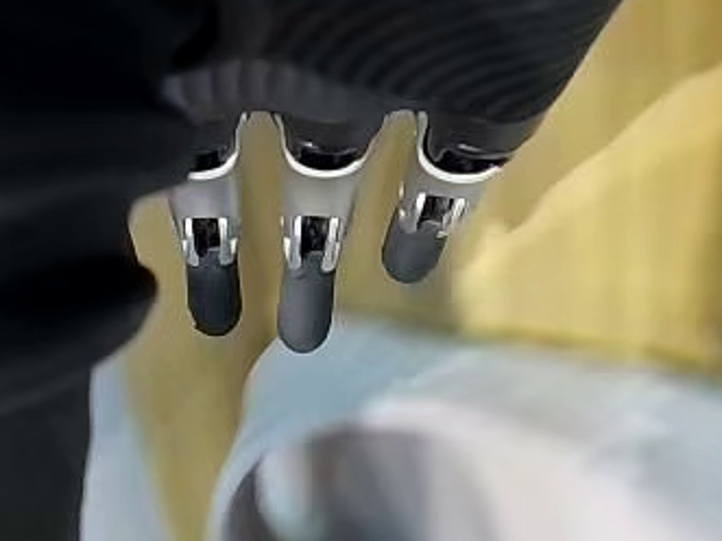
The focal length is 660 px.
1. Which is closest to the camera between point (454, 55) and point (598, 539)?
Point (454, 55).
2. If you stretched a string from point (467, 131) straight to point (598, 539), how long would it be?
5.4 inches.
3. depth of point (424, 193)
5.7 inches.
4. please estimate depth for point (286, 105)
3.3 inches.
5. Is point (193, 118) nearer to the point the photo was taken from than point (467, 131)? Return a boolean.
True
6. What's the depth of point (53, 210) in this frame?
1.9 inches.
